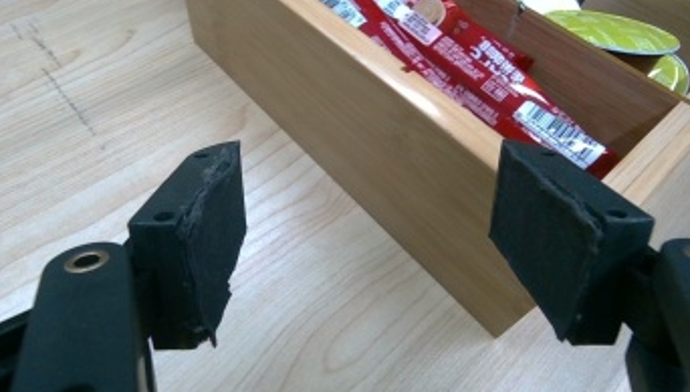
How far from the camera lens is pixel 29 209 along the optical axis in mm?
187

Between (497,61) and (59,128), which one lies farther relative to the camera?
(59,128)

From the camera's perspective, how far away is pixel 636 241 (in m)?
0.07

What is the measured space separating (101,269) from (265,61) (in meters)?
0.15

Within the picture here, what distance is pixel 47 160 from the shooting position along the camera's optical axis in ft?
0.66

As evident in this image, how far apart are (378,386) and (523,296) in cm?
6.1

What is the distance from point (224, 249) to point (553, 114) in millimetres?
140

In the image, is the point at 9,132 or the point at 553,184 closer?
the point at 553,184

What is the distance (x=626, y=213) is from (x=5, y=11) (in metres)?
0.34

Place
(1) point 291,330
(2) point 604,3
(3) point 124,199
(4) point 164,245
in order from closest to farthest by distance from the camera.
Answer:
(4) point 164,245
(1) point 291,330
(3) point 124,199
(2) point 604,3

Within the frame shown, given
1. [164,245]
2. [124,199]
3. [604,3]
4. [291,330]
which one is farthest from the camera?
[604,3]

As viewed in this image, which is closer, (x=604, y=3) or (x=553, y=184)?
(x=553, y=184)

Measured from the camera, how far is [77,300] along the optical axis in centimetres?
6.1

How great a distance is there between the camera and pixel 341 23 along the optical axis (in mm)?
160

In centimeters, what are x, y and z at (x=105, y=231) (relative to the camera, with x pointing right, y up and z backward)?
(-10.2, -1.5, -18.5)

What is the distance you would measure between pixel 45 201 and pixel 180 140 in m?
0.06

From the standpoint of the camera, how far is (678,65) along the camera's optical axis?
19.5cm

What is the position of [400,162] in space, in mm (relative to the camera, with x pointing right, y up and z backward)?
(20, 12, -160)

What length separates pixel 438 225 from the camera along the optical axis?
0.16m

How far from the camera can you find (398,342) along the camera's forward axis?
0.17 m

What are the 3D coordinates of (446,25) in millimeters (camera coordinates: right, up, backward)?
(43, 72, -184)

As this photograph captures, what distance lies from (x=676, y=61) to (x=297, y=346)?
0.680 ft

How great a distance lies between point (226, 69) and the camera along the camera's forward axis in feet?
0.79
